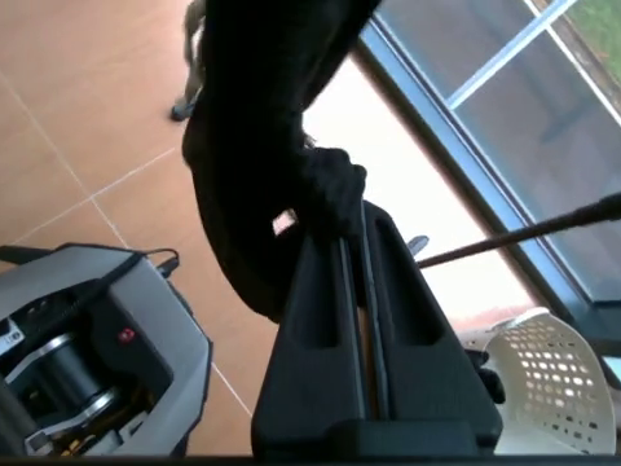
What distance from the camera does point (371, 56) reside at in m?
1.383

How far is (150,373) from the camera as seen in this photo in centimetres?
84.8

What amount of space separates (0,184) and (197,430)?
0.813 m

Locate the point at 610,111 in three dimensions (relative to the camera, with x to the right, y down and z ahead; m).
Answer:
(0.717, -0.289, 0.977)

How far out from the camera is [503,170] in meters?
1.367

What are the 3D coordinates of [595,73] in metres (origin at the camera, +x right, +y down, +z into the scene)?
(0.663, -0.371, 0.949)

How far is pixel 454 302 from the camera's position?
1.333 m

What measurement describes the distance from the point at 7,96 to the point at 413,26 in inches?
46.84

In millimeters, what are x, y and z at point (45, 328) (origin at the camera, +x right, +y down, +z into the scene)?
(-530, 191, 836)

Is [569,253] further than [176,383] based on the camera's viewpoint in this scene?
Yes

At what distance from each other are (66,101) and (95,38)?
0.215 meters

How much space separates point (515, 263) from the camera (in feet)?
4.654

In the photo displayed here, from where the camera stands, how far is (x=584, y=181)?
114.9cm

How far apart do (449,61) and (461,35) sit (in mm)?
100

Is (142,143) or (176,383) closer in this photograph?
(176,383)

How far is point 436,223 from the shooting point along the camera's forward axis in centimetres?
136.5

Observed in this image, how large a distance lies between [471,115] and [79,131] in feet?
3.855

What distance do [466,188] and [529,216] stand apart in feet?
0.763

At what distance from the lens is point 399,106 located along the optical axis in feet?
4.646

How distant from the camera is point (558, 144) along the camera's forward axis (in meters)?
1.143
